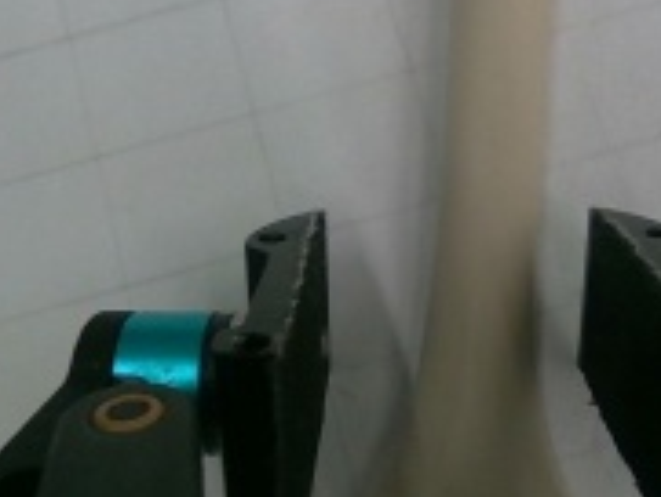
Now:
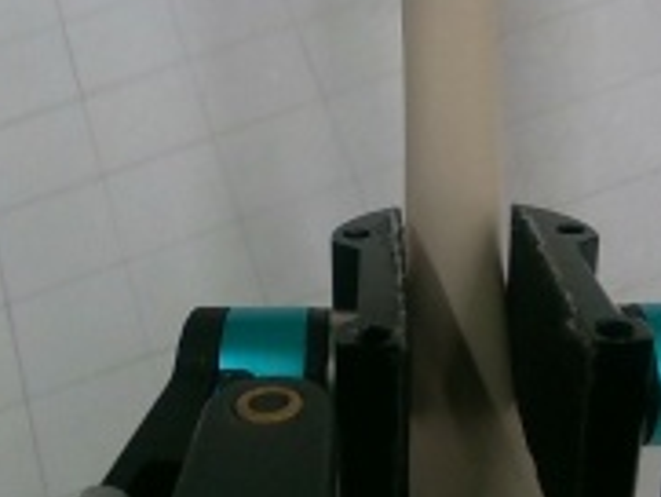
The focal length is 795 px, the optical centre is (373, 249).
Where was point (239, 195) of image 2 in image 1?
[257, 78]
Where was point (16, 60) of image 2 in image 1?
out of view
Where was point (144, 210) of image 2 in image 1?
[128, 87]
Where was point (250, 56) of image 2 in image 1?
out of view
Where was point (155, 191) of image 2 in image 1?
[144, 64]
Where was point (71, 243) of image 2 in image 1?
[29, 124]
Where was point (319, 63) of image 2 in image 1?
out of view
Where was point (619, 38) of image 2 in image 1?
out of view
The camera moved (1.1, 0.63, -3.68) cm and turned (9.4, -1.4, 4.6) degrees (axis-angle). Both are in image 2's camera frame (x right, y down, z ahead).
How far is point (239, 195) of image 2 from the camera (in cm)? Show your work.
In image 1: (257, 78)
Lens distortion: small
Without the rotation = (257, 78) rotated by (-9.4, 1.4, -4.6) degrees = (271, 220)
Disparity in x = 271 - 239 = 32 px
Pixels from centre = 271 - 373 = -102 px
Depth = (focal length · move right - pixels from centre · move ahead) / disparity = (795 · 1.1 - (-102) · (-3.68)) / 32 = (874.5 - 375.36) / 32 = 499.14 / 32 = 15.6 cm
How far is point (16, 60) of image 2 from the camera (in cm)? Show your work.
In image 1: out of view, so can't triangulate
Depth ≈ 17.1 cm
